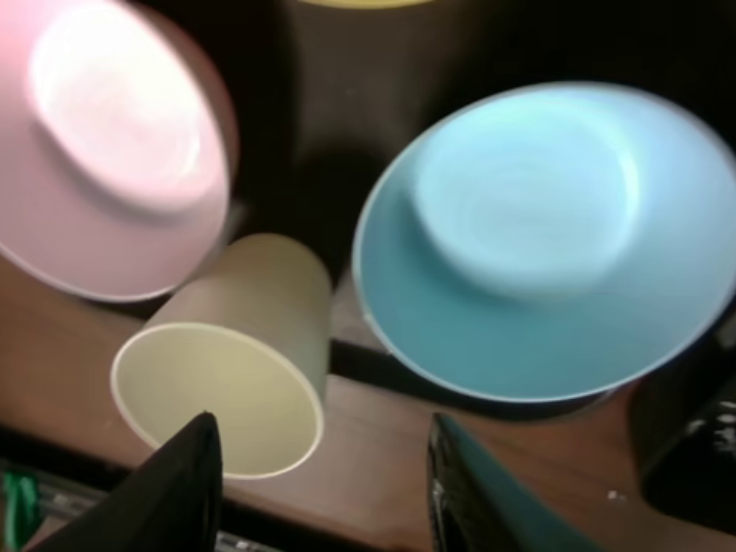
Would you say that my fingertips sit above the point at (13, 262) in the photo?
no
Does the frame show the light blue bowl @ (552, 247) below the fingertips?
no
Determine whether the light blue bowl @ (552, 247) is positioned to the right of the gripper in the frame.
yes
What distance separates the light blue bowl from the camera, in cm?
20.6 centimeters
